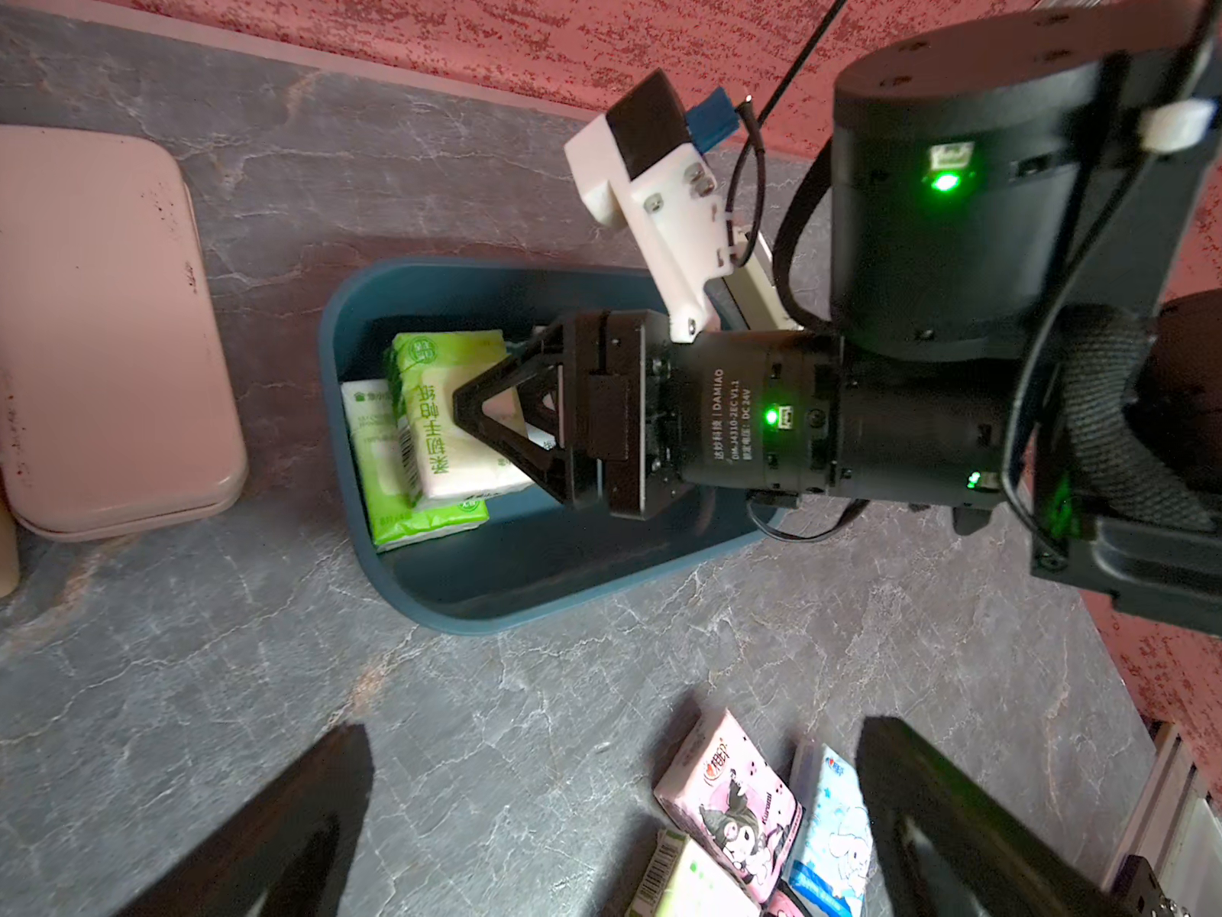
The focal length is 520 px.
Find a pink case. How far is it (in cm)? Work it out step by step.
Location: (120, 447)
Endpoints: (73, 130), (132, 531)
Span in pixels = √((132 - 73)² + (531 - 130)²) = 405 px
Actual span ≈ 16.5 cm
Depth = focal length · actual span / span in pixels = 520 · 16.5 / 405 = 21.2 cm
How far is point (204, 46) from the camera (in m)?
0.29
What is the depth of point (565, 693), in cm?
27.1
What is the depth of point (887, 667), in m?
0.40
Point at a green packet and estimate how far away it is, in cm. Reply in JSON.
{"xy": [400, 526], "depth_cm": 23.0}
